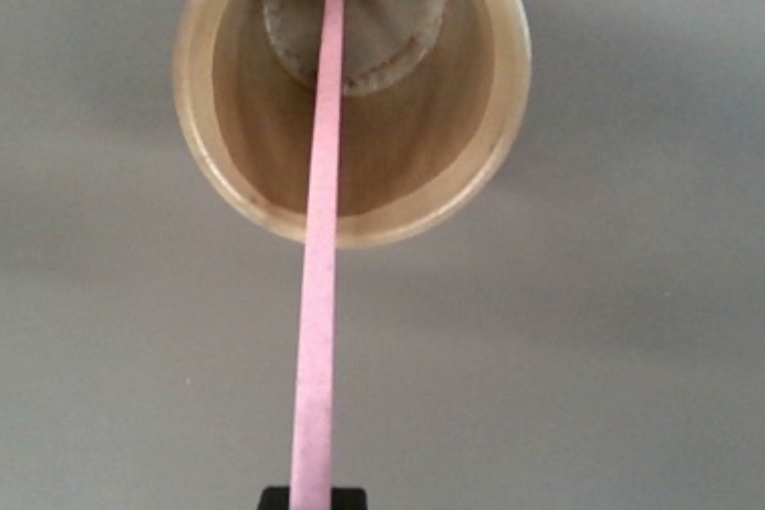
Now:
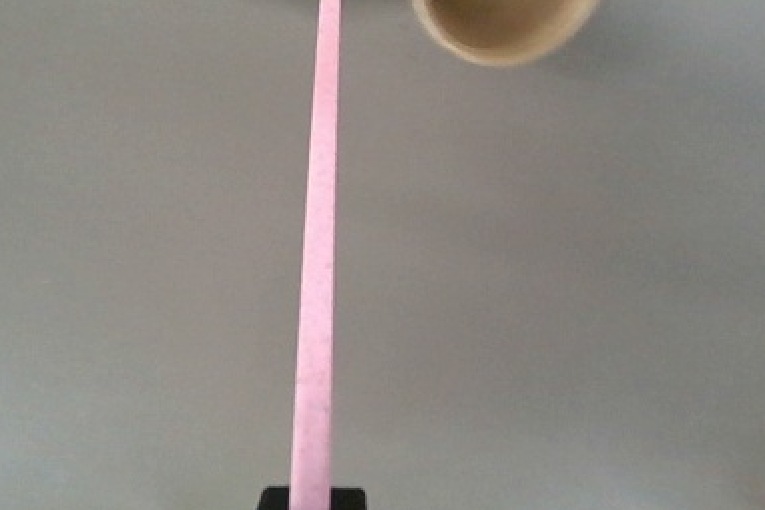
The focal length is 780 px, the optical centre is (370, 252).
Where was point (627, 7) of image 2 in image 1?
[600, 88]
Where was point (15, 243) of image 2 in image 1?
out of view
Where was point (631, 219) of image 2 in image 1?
[638, 368]
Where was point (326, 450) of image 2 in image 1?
moved
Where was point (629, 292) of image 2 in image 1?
[645, 458]
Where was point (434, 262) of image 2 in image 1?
[374, 441]
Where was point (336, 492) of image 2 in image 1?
on the gripper
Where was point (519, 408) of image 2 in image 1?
out of view
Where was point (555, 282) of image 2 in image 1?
[542, 454]
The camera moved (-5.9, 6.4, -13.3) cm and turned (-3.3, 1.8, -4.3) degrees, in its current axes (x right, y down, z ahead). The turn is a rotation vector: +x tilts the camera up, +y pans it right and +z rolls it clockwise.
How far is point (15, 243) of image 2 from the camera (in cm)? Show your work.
In image 1: out of view, so can't triangulate
Depth ≈ 50.6 cm
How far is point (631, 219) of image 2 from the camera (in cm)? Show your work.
In image 1: (638, 368)
Lens distortion: small
Without the rotation = (638, 368) rotated by (3.3, -1.8, 4.3) degrees = (601, 340)
Shift in y = 340 - 219 = 121 px
Pixels from centre = 340 - 252 = 88 px
Depth = (focal length × move down - pixels from centre × move ahead) / shift = (780 × 6.4 - 88 × (-13.3)) / 121 = (4992 - (-1170.4)) / 121 = 6162.4 / 121 = 50.9 cm
